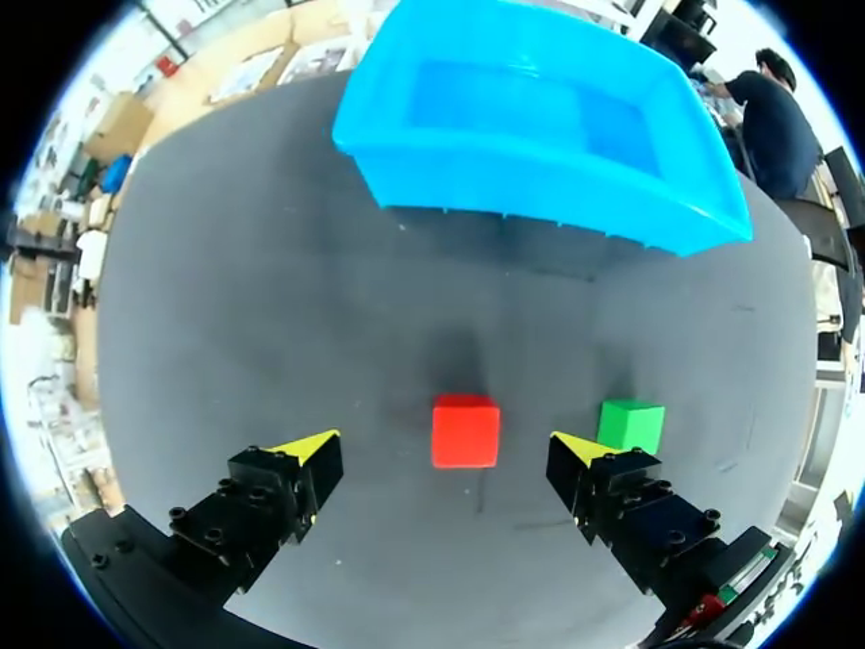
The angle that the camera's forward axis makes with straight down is 3°.
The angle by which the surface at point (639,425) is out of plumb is 89°.
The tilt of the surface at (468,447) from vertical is 89°.
